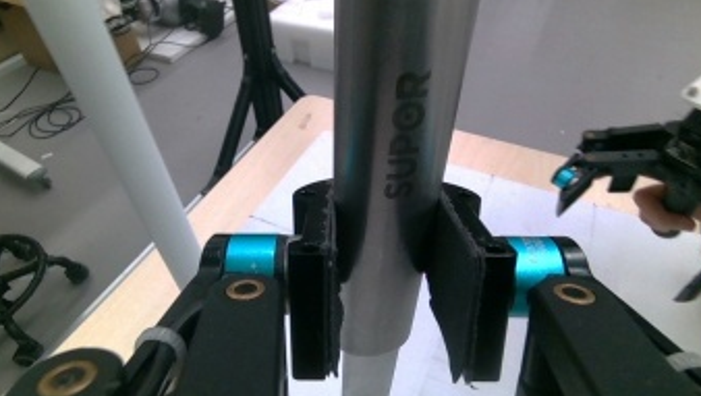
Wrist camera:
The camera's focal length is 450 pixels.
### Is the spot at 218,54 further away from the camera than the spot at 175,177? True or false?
True.

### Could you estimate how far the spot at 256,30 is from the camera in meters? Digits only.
1.36

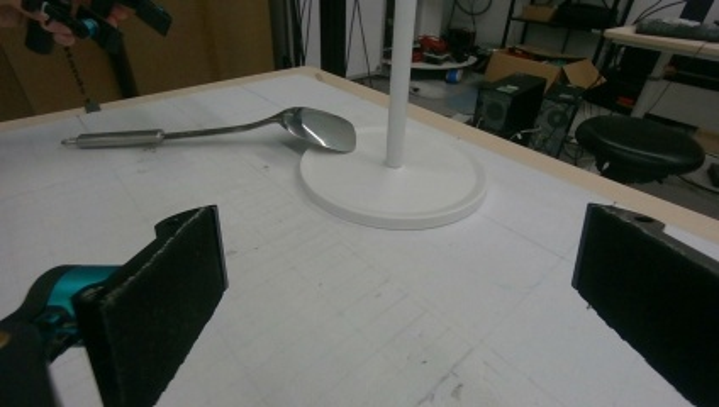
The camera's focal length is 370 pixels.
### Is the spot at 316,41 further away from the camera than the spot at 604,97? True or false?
False.

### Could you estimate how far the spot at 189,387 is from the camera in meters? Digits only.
0.21

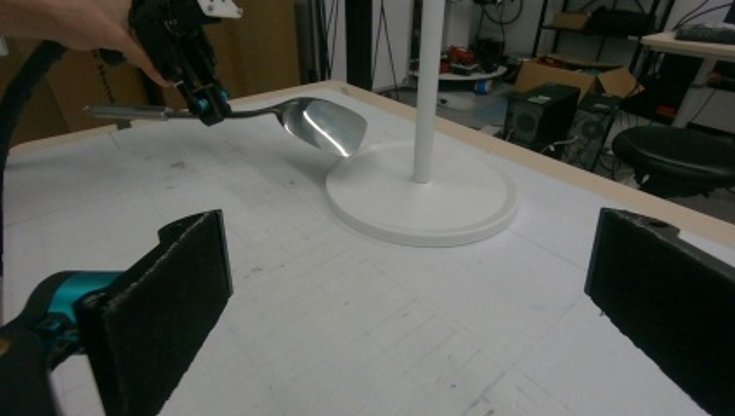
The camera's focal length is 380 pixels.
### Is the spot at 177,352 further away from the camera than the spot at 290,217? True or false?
False.

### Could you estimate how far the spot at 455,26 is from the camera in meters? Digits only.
3.64

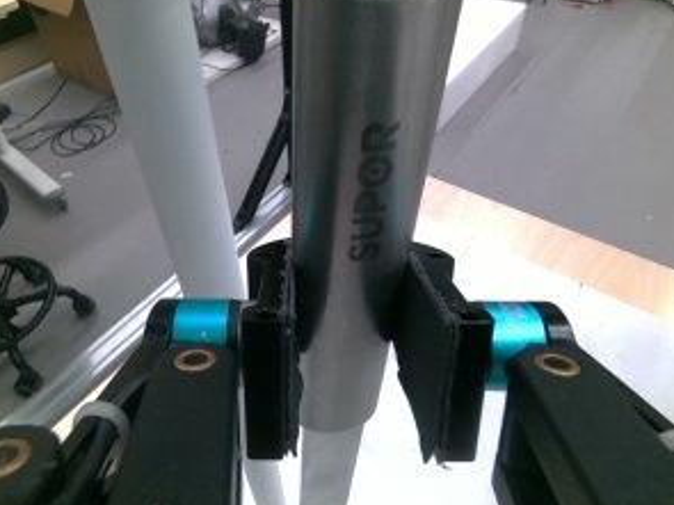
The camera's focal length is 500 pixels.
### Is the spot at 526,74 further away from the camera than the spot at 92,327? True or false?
True.

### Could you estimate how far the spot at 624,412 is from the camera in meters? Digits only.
0.06

